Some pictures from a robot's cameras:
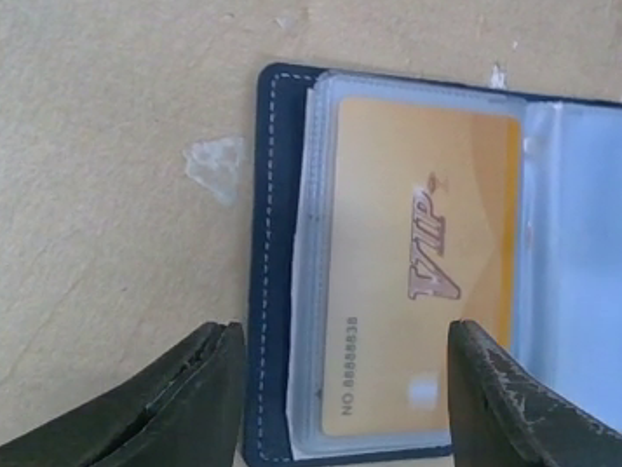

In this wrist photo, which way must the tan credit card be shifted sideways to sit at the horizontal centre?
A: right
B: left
B
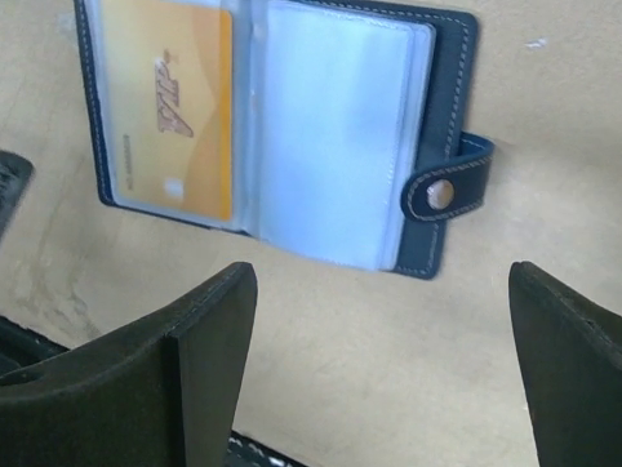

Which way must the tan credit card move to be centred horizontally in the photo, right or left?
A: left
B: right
B
